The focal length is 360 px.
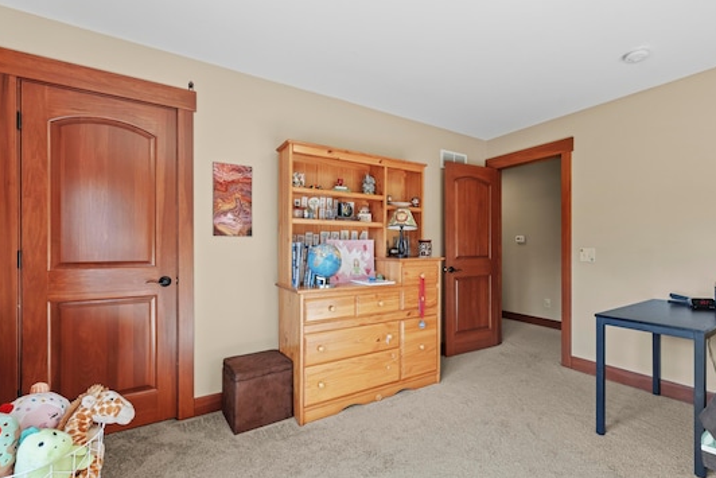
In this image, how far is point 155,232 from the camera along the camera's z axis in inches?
99.3

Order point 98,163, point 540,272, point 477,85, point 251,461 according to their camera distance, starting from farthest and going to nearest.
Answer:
point 540,272, point 477,85, point 98,163, point 251,461

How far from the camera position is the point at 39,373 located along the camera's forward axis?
7.20ft

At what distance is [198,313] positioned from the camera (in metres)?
2.62

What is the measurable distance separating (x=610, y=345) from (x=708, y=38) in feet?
7.97

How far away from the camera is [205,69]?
2704 millimetres

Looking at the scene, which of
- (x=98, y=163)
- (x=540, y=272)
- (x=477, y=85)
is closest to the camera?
(x=98, y=163)

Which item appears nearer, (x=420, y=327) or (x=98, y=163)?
(x=98, y=163)

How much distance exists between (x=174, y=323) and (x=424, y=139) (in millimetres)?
2910

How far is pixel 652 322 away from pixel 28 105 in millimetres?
3810

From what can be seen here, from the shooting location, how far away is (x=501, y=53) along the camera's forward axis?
243cm

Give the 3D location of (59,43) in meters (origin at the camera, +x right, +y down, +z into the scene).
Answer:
(-1.76, -1.16, 2.30)

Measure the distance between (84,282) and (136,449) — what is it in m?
1.06

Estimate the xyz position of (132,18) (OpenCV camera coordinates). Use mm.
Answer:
(-1308, -1287, 2242)

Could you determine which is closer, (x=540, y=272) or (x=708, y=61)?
(x=708, y=61)

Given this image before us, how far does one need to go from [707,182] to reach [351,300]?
2824mm

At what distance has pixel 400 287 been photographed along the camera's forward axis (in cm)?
286

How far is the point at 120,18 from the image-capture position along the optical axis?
7.37ft

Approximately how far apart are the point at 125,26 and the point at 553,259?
524cm

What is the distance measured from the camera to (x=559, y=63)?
2536 mm

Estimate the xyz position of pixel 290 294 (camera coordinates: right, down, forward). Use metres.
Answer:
(-0.49, 0.41, 2.64)

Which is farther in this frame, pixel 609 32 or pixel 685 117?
pixel 685 117

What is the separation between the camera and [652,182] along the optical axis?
2.85m
